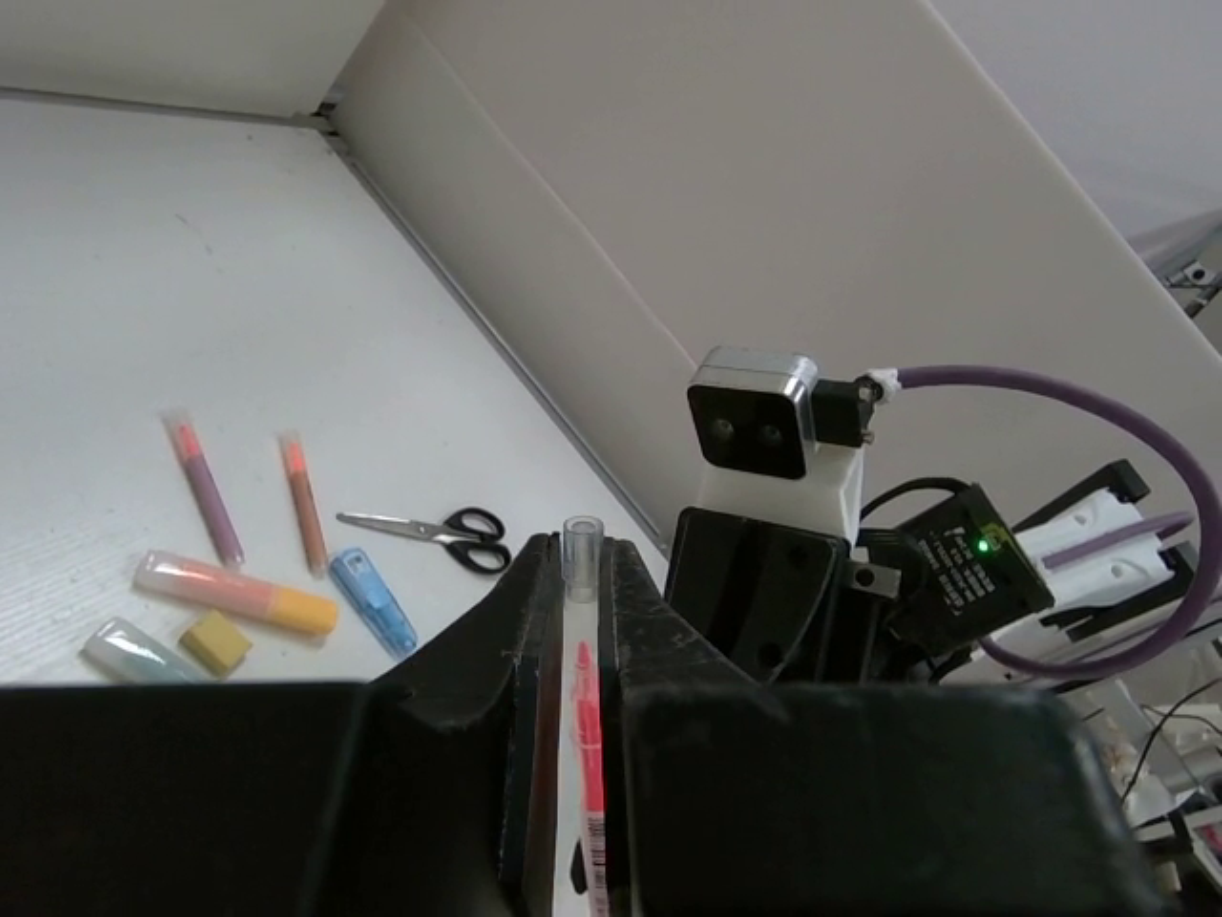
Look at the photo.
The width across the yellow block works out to 3.2 cm.
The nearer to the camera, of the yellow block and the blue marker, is the yellow block.
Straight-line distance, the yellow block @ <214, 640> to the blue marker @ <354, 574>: 10.8 cm.
